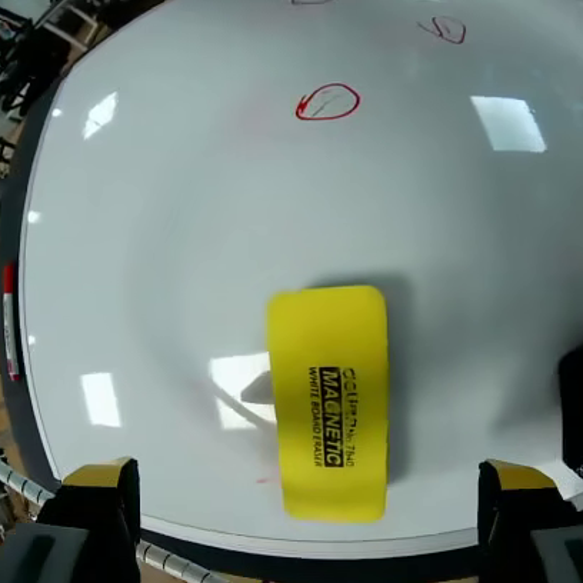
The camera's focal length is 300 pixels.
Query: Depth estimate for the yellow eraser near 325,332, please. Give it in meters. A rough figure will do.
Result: roughly 0.12 meters
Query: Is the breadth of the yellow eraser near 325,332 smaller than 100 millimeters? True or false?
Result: true
